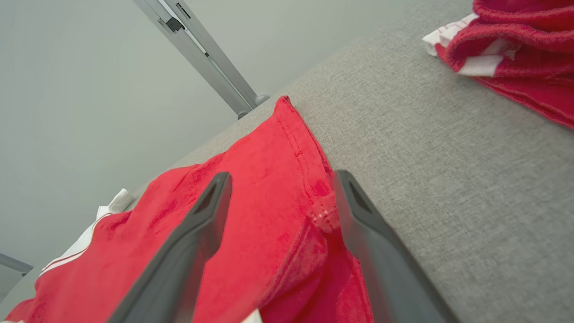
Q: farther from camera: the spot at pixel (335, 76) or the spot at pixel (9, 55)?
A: The farther one is the spot at pixel (9, 55).
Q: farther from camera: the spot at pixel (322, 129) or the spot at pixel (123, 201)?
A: The farther one is the spot at pixel (123, 201).
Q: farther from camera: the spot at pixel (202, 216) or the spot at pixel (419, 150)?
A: The farther one is the spot at pixel (419, 150).
